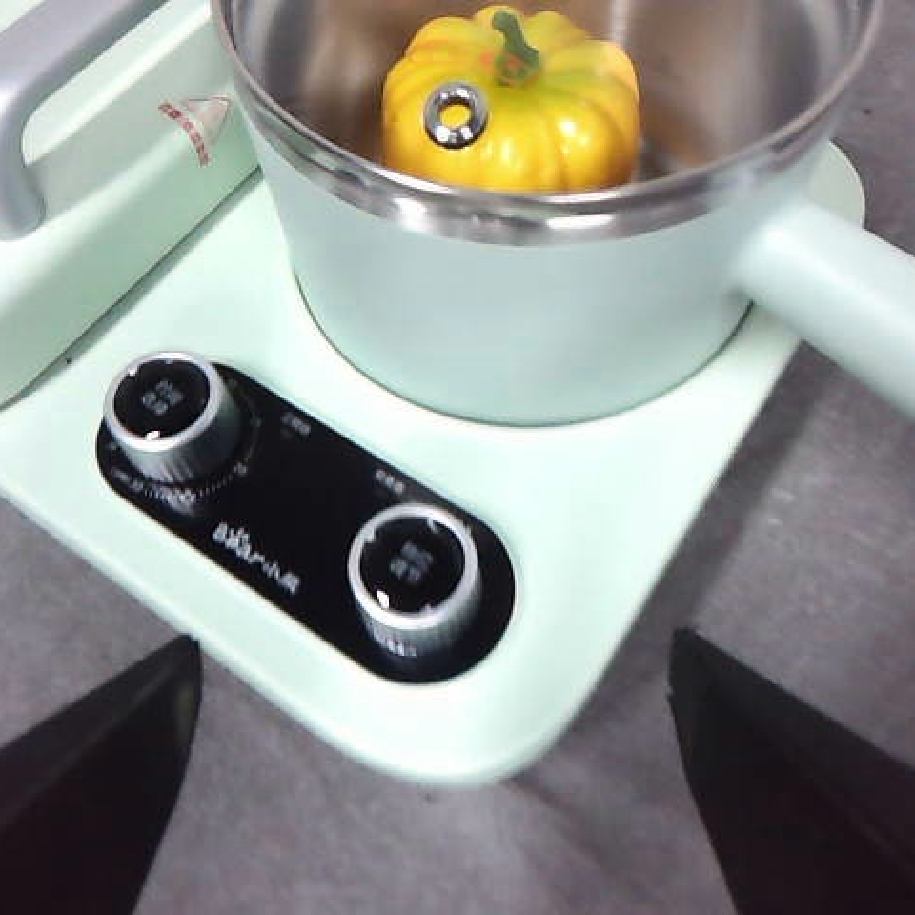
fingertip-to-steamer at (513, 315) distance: 106mm
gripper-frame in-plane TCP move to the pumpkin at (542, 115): 30mm right; 73mm up
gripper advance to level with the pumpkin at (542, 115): 157mm
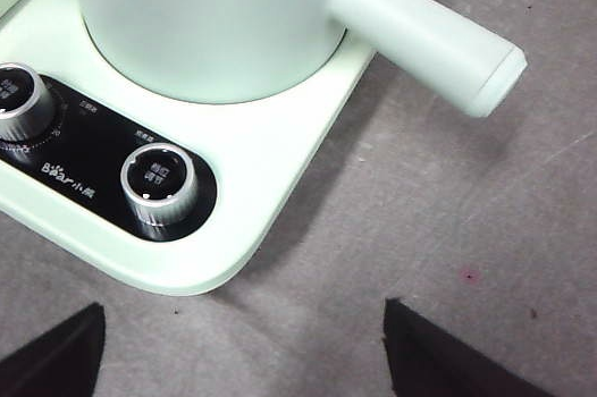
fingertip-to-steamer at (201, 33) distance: 141mm
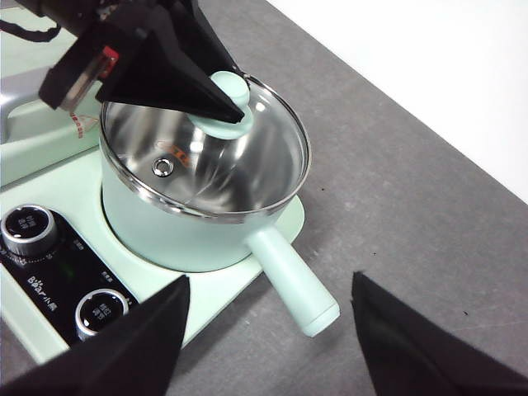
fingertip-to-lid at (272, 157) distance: 203mm
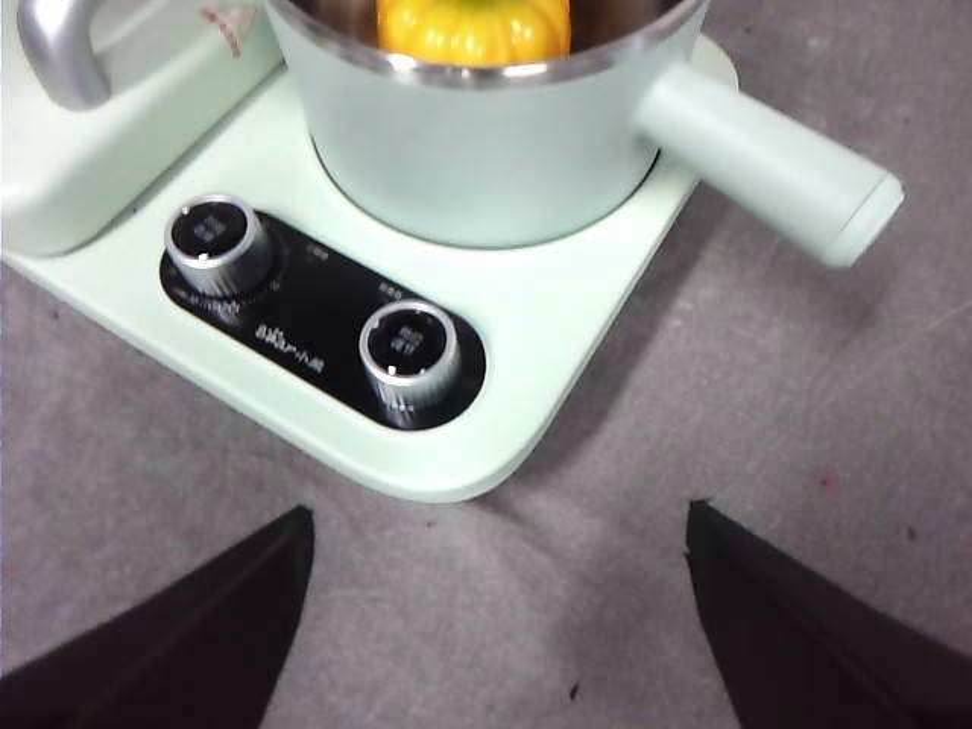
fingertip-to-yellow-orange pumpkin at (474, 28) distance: 204mm
